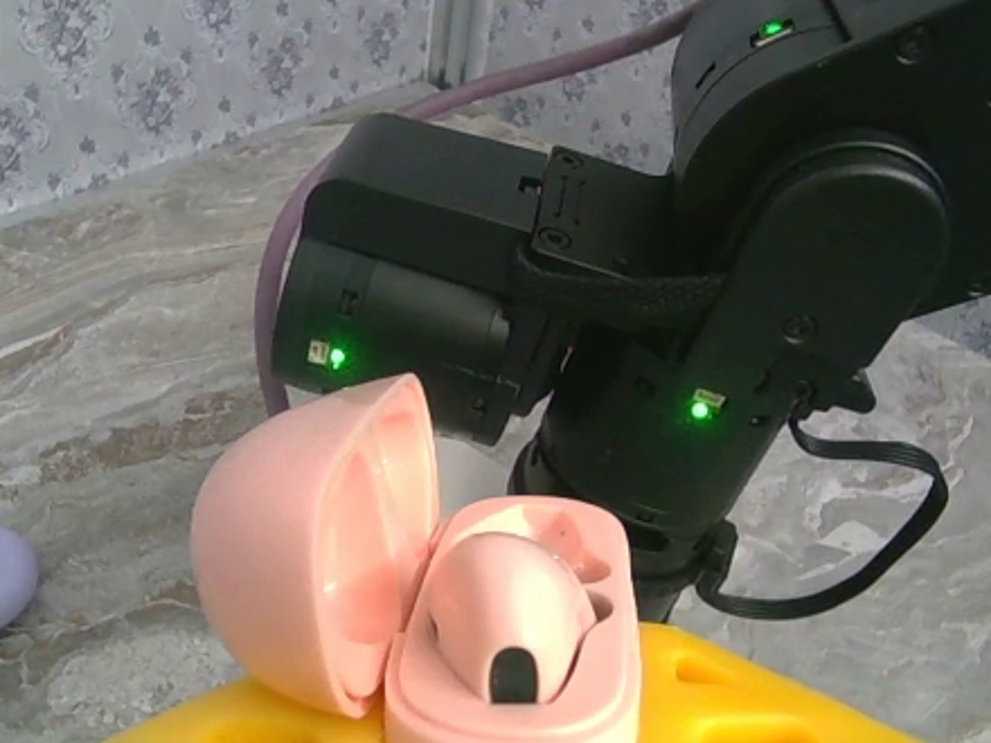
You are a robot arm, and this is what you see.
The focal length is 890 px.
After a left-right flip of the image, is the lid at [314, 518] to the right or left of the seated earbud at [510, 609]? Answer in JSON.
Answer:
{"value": "right"}
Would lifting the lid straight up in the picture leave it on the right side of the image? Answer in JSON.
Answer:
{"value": "no"}
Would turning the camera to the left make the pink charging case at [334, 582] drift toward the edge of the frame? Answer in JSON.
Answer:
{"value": "no"}
